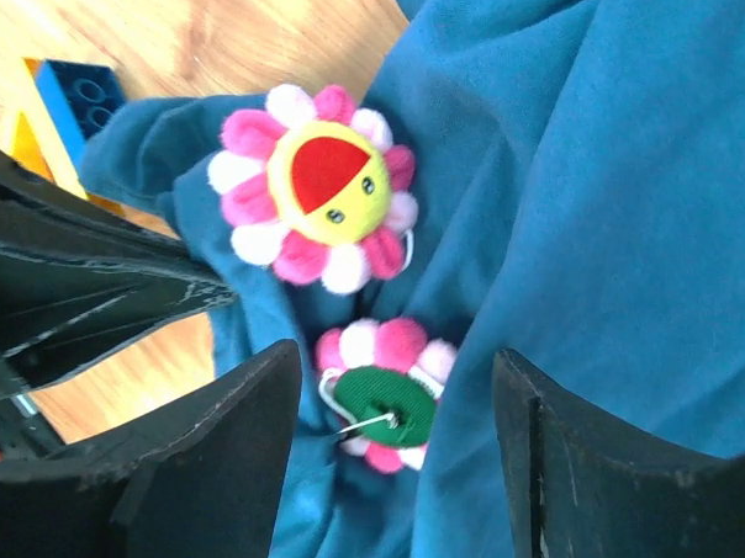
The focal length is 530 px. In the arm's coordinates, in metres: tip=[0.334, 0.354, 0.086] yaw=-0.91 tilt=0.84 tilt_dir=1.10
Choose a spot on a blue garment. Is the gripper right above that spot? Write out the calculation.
Blue garment: pixel (680, 148)
Where the gripper would land: (439, 331)
Error right in the picture ≈ 0.069 m
Error up in the picture ≈ 0.055 m
Picture right, in the arm's axes = (cos(yaw), sin(yaw)) = (cos(-0.91), sin(-0.91)) = (0.614, -0.790)
Picture up, in the arm's axes = (-sin(yaw), cos(yaw)) = (0.790, 0.614)
Move = error right * picture right + error up * picture up = 0.069 * (0.614, -0.790) + 0.055 * (0.790, 0.614) = (0.086, -0.021) m
Target = tip + move = (0.334, 0.354) + (0.086, -0.021) = (0.420, 0.333) m
Distance to move = sqrt(0.086^2 + (-0.021)^2) = 0.089 m
Lined up (within 0.02 m)? 0.089 >= 0.02, so no
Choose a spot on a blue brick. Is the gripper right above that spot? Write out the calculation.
Blue brick: pixel (80, 90)
Where the gripper would land: (439, 331)
Error right in the picture ≈ -0.206 m
Error up in the picture ≈ 0.103 m
Picture right, in the arm's axes = (cos(yaw), sin(yaw)) = (cos(-0.91), sin(-0.91)) = (0.614, -0.790)
Picture up, in the arm's axes = (-sin(yaw), cos(yaw)) = (0.790, 0.614)
Move = error right * picture right + error up * picture up = -0.206 * (0.614, -0.790) + 0.103 * (0.790, 0.614) = (-0.045, 0.226) m
Target = tip + move = (0.334, 0.354) + (-0.045, 0.226) = (0.289, 0.580) m
Distance to move = sqrt((-0.045)^2 + 0.226^2) = 0.230 m
Lined up (within 0.02 m)? 0.230 >= 0.02, so no
